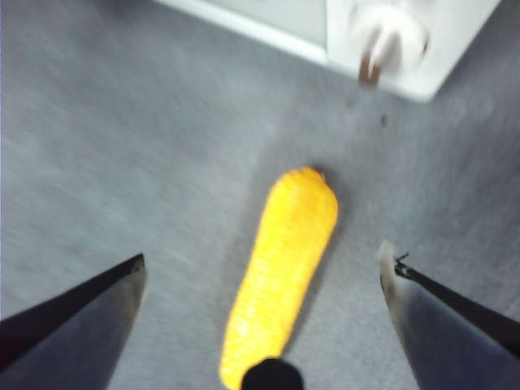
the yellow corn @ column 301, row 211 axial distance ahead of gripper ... 3.3 in
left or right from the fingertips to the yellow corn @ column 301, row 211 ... right
